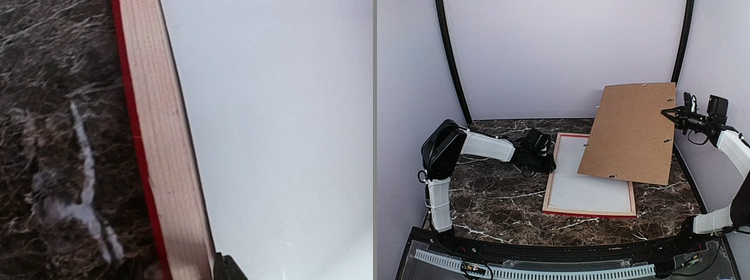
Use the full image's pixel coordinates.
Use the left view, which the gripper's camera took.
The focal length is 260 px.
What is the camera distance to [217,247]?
0.112 meters

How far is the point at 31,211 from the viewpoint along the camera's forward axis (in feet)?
0.302

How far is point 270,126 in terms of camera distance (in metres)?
0.130

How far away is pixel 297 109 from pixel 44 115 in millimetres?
127

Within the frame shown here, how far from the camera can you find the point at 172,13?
0.120 meters

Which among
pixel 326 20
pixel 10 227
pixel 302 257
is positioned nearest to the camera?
pixel 10 227

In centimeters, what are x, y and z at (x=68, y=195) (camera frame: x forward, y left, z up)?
(9.8, 4.7, -2.3)

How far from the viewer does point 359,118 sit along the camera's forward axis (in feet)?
0.525

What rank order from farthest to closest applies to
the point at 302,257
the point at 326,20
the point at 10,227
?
the point at 326,20 > the point at 302,257 > the point at 10,227

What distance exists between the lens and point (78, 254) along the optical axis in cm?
9.6

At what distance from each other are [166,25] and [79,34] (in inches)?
1.63

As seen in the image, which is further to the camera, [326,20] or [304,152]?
[326,20]

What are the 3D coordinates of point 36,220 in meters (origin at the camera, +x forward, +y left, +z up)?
(0.092, 0.061, -0.034)

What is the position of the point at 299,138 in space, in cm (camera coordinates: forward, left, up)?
(13.6, -6.2, 0.0)

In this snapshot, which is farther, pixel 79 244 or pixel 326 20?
pixel 326 20

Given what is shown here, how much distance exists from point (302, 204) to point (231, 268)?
0.228ft

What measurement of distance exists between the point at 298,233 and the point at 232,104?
0.254 ft

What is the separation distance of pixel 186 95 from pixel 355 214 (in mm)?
136

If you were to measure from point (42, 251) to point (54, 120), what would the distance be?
0.182 ft

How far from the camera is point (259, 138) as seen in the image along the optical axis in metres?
0.127

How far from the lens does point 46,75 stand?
10.0cm

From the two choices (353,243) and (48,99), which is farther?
(353,243)

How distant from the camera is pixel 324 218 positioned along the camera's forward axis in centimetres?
13.6
